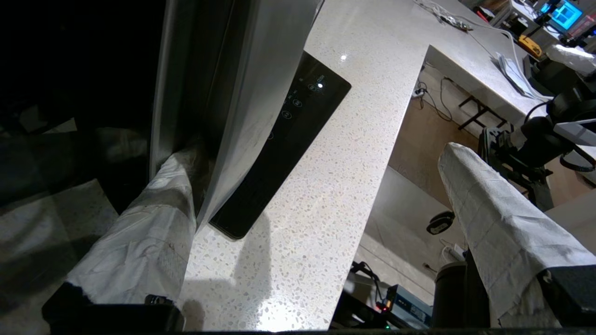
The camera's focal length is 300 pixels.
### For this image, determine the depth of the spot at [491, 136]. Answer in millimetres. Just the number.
679

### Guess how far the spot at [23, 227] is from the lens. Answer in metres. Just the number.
0.197

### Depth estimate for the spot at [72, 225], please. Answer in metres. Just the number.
0.209

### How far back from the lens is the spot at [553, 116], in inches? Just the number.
22.4

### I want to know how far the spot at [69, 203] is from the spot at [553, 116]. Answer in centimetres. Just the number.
75.1

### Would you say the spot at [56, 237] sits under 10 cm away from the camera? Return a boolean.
False

